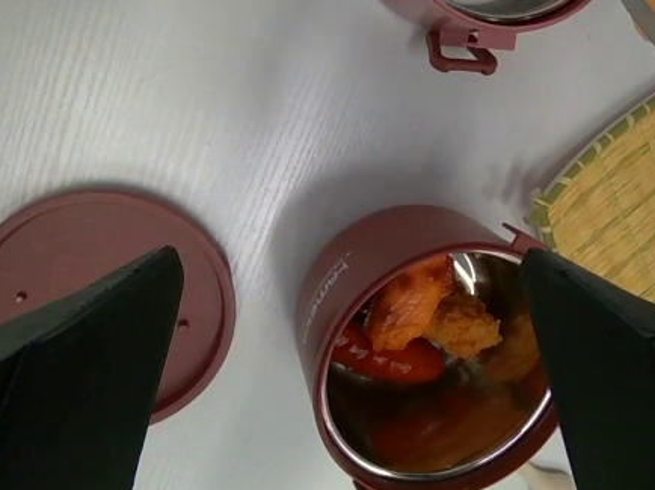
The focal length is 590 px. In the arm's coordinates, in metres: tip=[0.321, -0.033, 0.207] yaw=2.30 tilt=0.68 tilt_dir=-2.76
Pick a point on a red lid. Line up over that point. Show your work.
Red lid: pixel (67, 240)
Going straight down, the gripper lands at: (266, 143)
Gap right in the image ≈ -0.109 m
Gap up in the image ≈ -0.050 m
Image right, in the arm's axes = (cos(yaw), sin(yaw)) = (cos(2.30), sin(2.30)) = (-0.666, 0.746)
Image up, in the arm's axes = (-sin(yaw), cos(yaw)) = (-0.746, -0.666)
Move = gap right × image right + gap up × image up = -0.109 × (-0.666, 0.746) + (-0.050) × (-0.746, -0.666) = (0.110, -0.048) m
Goal = tip + move = (0.321, -0.033) + (0.110, -0.048) = (0.431, -0.081) m
Length of the move = √(0.110² + (-0.048)²) = 0.120 m
Lined up to begin with (within 0.02 m)? 0.120 ≥ 0.02, so no
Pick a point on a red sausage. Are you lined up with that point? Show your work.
Red sausage: pixel (418, 362)
Going straight down, the gripper lands at: (266, 143)
Gap right in the image ≈ 0.087 m
Gap up in the image ≈ -0.135 m
Image right, in the arm's axes = (cos(yaw), sin(yaw)) = (cos(2.30), sin(2.30)) = (-0.666, 0.746)
Image up, in the arm's axes = (-sin(yaw), cos(yaw)) = (-0.746, -0.666)
Move = gap right × image right + gap up × image up = 0.087 × (-0.666, 0.746) + (-0.135) × (-0.746, -0.666) = (0.043, 0.155) m
Goal = tip + move = (0.321, -0.033) + (0.043, 0.155) = (0.364, 0.122) m
Length of the move = √(0.043² + 0.155²) = 0.161 m
Lined up (within 0.02 m)? 0.161 ≥ 0.02, so no
